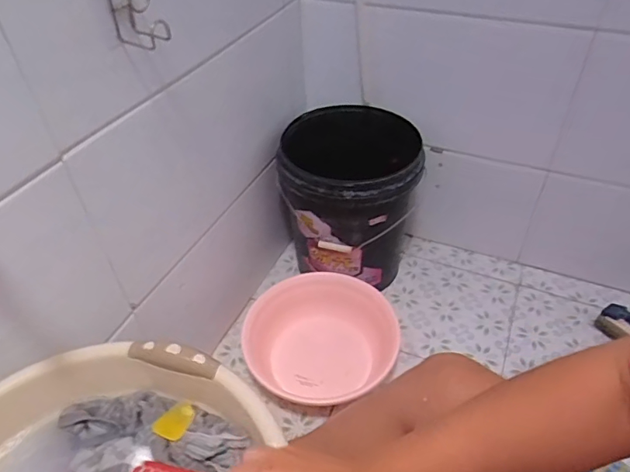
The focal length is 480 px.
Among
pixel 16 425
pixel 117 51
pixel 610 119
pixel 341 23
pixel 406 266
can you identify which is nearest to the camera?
pixel 16 425

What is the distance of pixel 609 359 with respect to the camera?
346 mm

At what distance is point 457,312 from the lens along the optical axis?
3.798 ft

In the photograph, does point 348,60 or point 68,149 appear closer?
point 68,149

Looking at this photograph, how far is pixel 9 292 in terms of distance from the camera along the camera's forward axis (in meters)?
0.582

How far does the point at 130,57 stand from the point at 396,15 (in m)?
0.592

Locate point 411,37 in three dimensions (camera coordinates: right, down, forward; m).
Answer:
(0.216, -0.441, 1.074)

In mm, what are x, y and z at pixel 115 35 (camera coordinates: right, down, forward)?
(-261, -262, 640)

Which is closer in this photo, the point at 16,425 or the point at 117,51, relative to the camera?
the point at 16,425

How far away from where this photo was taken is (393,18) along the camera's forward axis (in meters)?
1.032

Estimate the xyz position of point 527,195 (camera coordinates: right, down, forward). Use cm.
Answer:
(50.5, -9.5, 113.6)

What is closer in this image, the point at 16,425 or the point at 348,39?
the point at 16,425

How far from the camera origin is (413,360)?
3.544ft

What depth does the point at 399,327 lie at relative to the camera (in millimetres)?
1106

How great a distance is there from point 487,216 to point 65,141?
3.204ft

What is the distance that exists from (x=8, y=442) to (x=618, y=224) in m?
1.210

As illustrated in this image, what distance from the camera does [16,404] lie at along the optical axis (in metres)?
0.580

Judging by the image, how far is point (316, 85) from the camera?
1324 mm

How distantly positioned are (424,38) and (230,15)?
2.183 feet

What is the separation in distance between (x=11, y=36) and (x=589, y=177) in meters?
1.059

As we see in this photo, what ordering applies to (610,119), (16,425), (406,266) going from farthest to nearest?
(406,266)
(610,119)
(16,425)

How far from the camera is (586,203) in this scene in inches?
42.90

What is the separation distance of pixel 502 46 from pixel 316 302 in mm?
676
